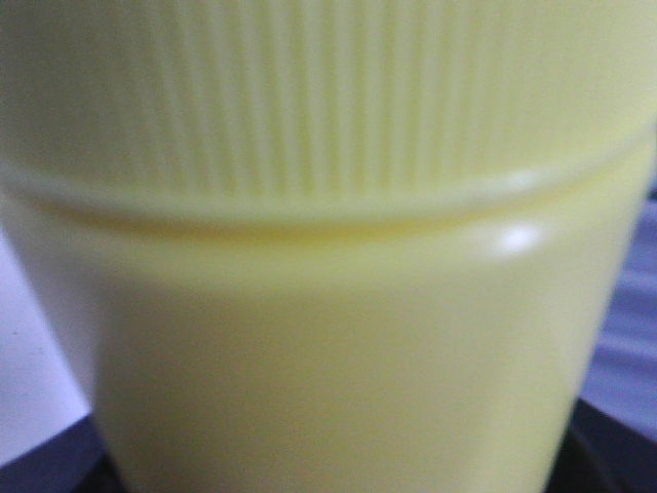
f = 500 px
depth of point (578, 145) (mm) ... 45
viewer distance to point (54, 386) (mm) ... 252
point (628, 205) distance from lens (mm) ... 53
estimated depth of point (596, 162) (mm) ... 48
